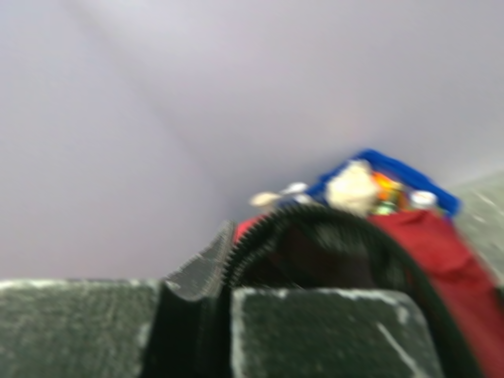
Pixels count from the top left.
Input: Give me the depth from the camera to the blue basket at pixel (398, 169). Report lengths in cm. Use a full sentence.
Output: The range from the camera to the blue basket at pixel (398, 169) is 65.8 centimetres.
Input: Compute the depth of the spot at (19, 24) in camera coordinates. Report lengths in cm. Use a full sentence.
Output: From the viewpoint of this photo, the spot at (19, 24) is 51.4 centimetres away.
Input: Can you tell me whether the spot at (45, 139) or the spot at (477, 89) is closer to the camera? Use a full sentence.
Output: When the spot at (45, 139) and the spot at (477, 89) are compared by distance to the camera, the closer is the spot at (45, 139).
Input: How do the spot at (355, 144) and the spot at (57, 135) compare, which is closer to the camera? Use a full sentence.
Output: Of the spot at (355, 144) and the spot at (57, 135), the lower depth value goes to the spot at (57, 135).
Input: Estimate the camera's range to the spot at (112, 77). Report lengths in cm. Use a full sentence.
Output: In this image, the depth of the spot at (112, 77) is roughly 61.1 centimetres.
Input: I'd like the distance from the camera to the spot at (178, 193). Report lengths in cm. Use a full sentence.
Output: Seen from the camera, the spot at (178, 193) lies at a depth of 69.8 centimetres.
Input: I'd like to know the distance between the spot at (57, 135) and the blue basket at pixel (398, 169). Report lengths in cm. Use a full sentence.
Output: As the crow flies, the spot at (57, 135) to the blue basket at pixel (398, 169) is 67.8 centimetres.
